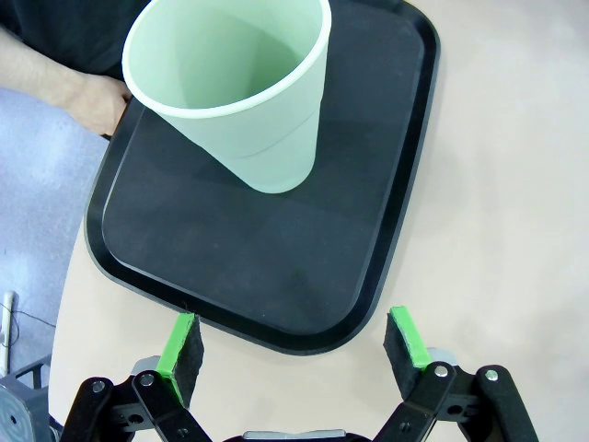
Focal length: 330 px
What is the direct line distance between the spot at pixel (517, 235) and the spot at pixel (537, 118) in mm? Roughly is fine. Roughly 123 mm
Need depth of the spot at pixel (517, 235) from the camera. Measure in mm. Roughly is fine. Roughly 241 mm
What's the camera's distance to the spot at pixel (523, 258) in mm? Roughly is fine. Roughly 238 mm
